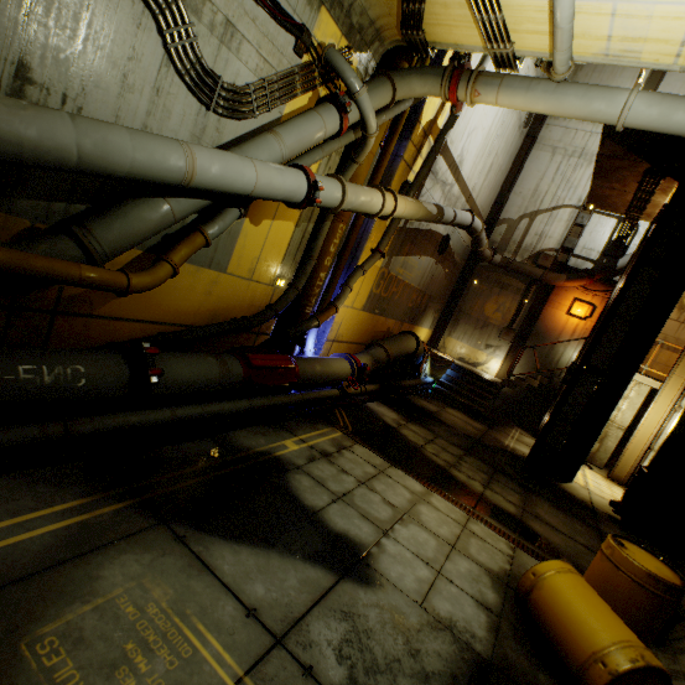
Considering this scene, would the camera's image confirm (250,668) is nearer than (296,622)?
Yes

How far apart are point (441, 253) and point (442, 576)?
1260 cm

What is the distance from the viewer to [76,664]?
2356 mm

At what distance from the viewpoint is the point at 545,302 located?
16876 mm

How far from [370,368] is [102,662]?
908 centimetres

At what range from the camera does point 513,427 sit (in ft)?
48.9

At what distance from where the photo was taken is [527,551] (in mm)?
6031

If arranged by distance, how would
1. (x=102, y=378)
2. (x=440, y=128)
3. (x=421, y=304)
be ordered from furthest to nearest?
(x=421, y=304) > (x=440, y=128) > (x=102, y=378)

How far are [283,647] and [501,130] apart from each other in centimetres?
1698

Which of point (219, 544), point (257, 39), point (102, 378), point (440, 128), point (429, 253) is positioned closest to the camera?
point (219, 544)

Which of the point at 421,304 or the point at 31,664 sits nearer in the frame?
the point at 31,664

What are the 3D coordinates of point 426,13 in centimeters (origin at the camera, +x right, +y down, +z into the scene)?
(138, -539, 662)

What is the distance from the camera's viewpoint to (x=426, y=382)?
50.2 ft

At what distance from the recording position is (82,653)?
2422mm

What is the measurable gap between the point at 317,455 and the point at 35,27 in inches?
234

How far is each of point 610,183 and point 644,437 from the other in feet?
26.9

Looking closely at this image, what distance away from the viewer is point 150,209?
473 centimetres

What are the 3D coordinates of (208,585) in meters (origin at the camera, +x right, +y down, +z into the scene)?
(-1.11, 2.02, 3.25)

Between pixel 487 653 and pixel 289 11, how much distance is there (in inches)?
331

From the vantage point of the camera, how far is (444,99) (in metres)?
7.70

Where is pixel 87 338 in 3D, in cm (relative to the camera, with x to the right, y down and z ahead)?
(-355, -5, 548)

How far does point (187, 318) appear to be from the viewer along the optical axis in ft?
22.2

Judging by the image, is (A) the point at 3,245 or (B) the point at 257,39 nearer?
(A) the point at 3,245
